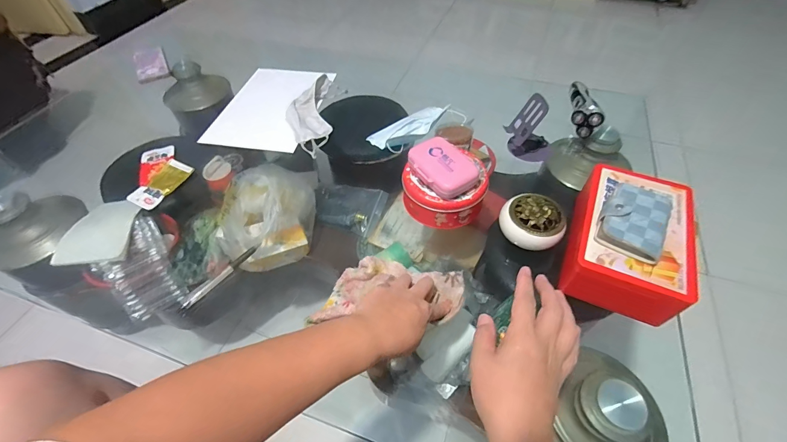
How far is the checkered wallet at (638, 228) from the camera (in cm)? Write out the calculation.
Edge pixels: (644, 187), (624, 254)
Actual size parallel to the image plane ~ 9.1 cm
Apparent size = sqrt((644 - 624)**2 + (254 - 187)**2) = 70 px
Focal length ~ 350 px
Depth = focal length * actual size / apparent size = 350 * 9.1 / 70 = 45.5 cm
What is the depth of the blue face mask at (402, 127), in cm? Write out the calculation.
Edge pixels: (372, 145), (449, 105)
Actual size parallel to the image plane ~ 17.1 cm
Apparent size = sqrt((449 - 372)**2 + (145 - 105)**2) = 87 px
Depth = focal length * actual size / apparent size = 350 * 17.1 / 87 = 68.8 cm
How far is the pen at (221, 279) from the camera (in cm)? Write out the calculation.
Edge pixels: (180, 309), (260, 244)
Actual size parallel to the image plane ~ 15.1 cm
Apparent size = sqrt((260 - 180)**2 + (309 - 244)**2) = 103 px
Depth = focal length * actual size / apparent size = 350 * 15.1 / 103 = 51.3 cm
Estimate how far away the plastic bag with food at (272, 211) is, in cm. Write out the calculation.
Edge pixels: (266, 163), (265, 271)
Actual size parallel to the image plane ~ 22.0 cm
Apparent size = sqrt((266 - 265)**2 + (271 - 163)**2) = 108 px
Depth = focal length * actual size / apparent size = 350 * 22.0 / 108 = 71.3 cm
